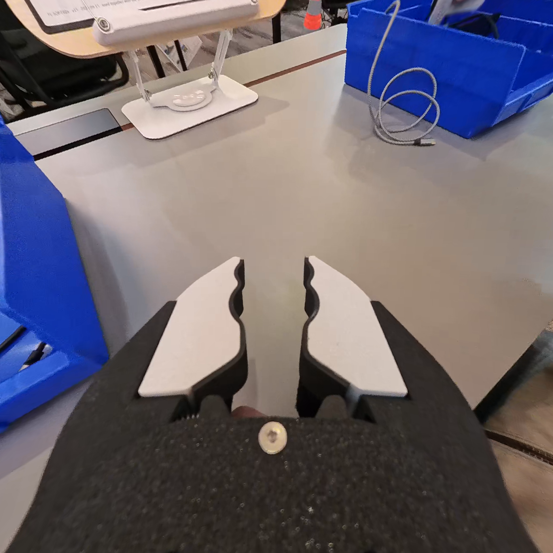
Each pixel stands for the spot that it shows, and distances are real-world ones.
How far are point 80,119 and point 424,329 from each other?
0.640 meters

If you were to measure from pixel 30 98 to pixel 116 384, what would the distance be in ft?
6.363

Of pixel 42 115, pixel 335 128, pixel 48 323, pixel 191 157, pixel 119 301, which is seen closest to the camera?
pixel 48 323

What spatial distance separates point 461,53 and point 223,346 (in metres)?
0.445

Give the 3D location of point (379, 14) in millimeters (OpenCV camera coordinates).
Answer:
(151, -383, 339)

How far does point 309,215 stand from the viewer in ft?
0.901

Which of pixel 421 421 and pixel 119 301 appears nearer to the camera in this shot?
pixel 421 421

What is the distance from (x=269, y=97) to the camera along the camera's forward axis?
0.443m

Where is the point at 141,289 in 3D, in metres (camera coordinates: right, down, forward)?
(-0.136, 0.013, 0.233)

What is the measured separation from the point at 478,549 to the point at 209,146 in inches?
17.00

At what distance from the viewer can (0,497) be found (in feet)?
0.502

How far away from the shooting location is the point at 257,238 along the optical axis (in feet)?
0.854

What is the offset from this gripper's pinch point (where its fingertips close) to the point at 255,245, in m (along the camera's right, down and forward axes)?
(-0.022, -0.025, 0.112)

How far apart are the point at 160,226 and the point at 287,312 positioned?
18.7 centimetres

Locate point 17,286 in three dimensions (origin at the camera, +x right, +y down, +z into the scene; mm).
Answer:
(-143, 5, 128)

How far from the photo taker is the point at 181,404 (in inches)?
2.38

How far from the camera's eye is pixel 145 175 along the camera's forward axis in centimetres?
33.1

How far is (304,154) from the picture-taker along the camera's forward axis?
0.340m

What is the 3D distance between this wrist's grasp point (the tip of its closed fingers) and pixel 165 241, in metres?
0.178

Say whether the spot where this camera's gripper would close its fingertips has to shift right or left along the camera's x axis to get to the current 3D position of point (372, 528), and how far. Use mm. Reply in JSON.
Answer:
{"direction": "right", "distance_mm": 17}

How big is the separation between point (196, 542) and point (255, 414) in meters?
0.145

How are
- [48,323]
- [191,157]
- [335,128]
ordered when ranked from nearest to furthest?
[48,323]
[191,157]
[335,128]

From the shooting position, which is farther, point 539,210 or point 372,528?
point 539,210

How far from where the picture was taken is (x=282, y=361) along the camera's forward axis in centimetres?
19.0

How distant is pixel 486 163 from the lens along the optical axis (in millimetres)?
307

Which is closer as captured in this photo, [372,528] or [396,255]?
[372,528]

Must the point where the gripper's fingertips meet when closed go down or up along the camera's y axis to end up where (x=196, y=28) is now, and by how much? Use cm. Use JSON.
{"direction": "up", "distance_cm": 31.6}
